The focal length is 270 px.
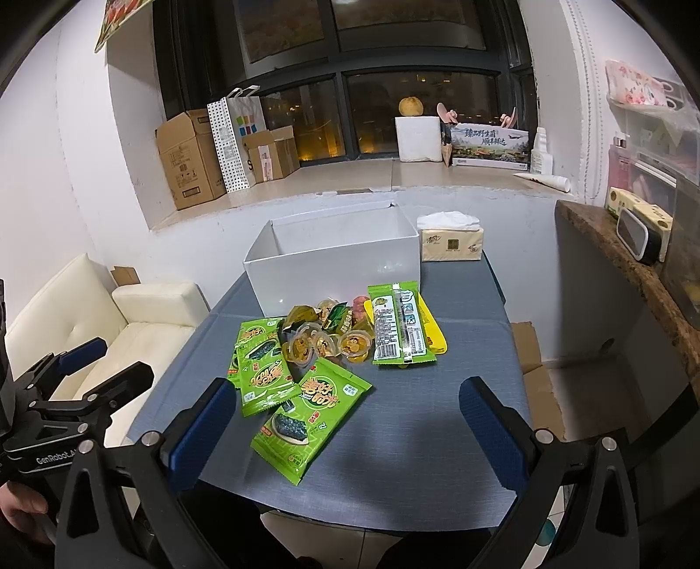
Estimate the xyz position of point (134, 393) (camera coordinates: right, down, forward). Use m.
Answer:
(-0.128, 0.055, 0.119)

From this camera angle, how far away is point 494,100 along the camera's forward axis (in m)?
0.77

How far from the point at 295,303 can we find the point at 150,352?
0.79 metres

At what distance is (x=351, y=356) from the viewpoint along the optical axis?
0.35 metres

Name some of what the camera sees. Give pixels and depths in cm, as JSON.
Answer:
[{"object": "tissue pack", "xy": [450, 240], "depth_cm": 51.1}]

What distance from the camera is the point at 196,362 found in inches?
16.19

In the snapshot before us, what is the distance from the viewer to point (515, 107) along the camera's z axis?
71.5 cm

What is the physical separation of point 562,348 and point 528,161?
0.74 m

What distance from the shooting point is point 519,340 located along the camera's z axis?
0.75 metres

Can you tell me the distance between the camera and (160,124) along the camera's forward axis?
2.447ft

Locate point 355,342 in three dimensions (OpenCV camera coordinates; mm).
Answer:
(14, 55, 365)

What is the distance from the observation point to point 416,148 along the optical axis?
33.25 inches

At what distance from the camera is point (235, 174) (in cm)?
90.8

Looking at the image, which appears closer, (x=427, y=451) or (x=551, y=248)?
(x=427, y=451)

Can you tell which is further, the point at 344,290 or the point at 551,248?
the point at 551,248

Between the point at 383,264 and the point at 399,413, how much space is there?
0.750ft

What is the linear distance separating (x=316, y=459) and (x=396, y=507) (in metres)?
0.10
